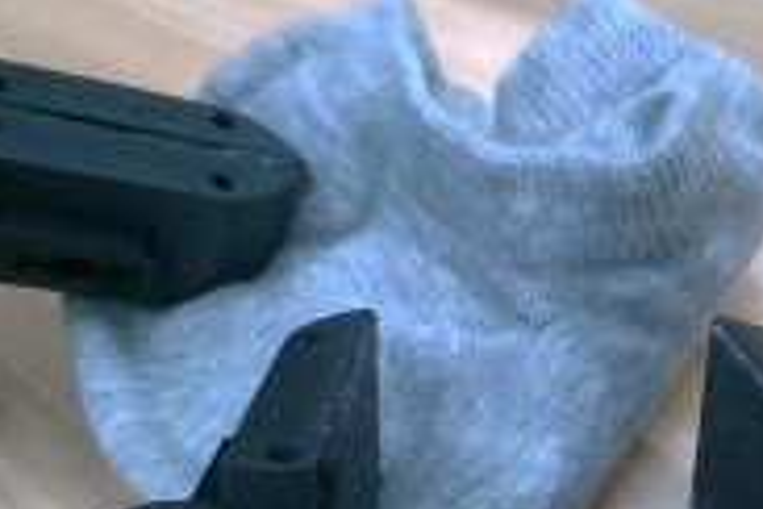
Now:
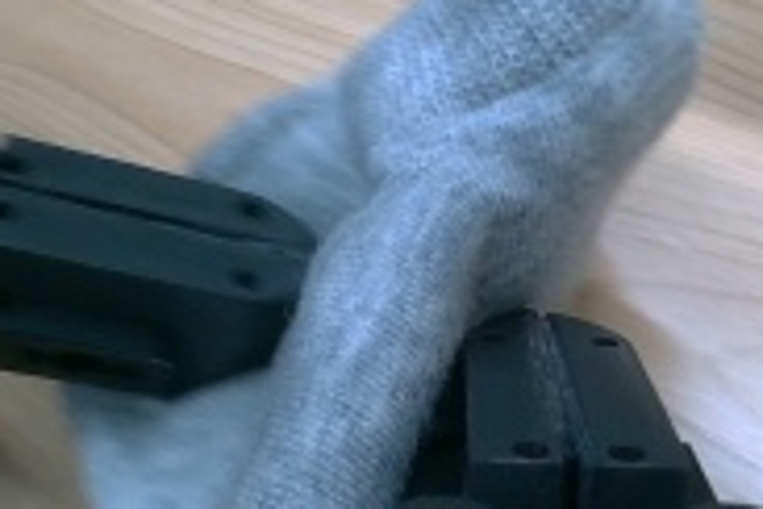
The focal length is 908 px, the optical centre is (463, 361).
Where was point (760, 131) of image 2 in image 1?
out of view
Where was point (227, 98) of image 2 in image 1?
hidden
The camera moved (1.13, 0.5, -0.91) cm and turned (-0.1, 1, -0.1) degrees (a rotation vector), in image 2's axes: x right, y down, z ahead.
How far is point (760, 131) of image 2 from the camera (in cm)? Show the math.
In image 1: out of view, so can't triangulate
Depth ≈ 14.5 cm
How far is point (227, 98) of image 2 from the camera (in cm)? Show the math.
In image 1: hidden, so can't triangulate
Depth ≈ 17.3 cm
